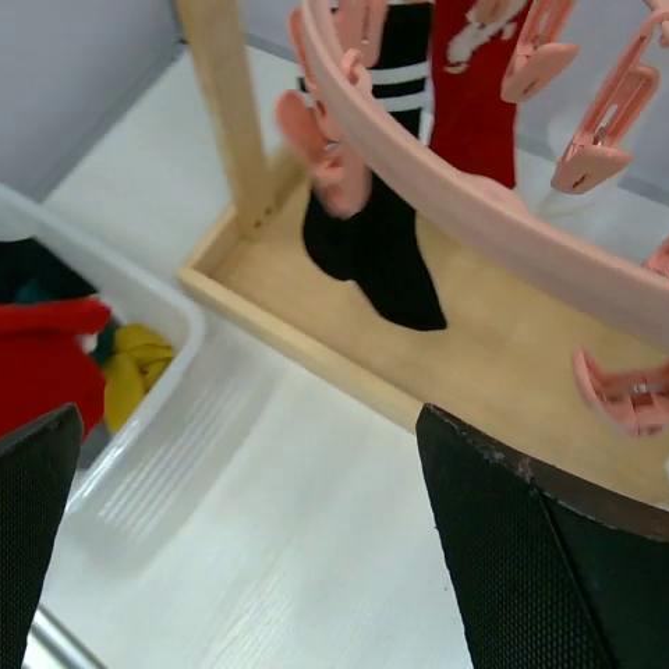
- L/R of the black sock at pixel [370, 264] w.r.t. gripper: Right.
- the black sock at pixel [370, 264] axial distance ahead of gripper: 0.239 metres.
